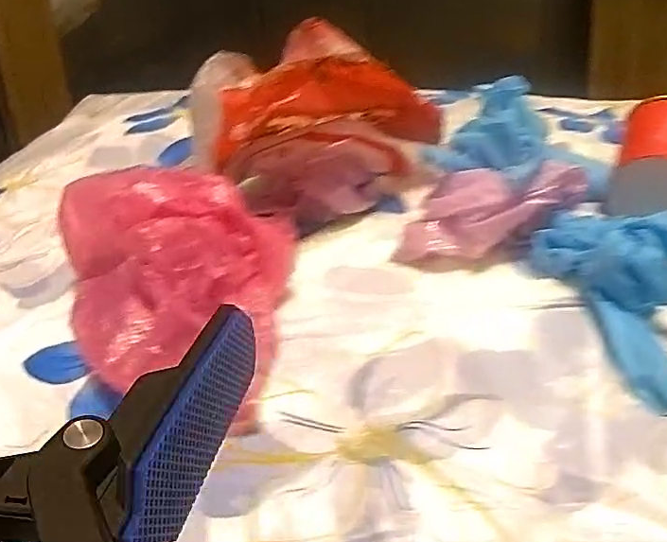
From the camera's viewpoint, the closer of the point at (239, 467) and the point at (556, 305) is the point at (239, 467).
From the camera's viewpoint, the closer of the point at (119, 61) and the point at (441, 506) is the point at (441, 506).
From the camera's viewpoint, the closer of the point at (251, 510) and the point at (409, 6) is the point at (251, 510).
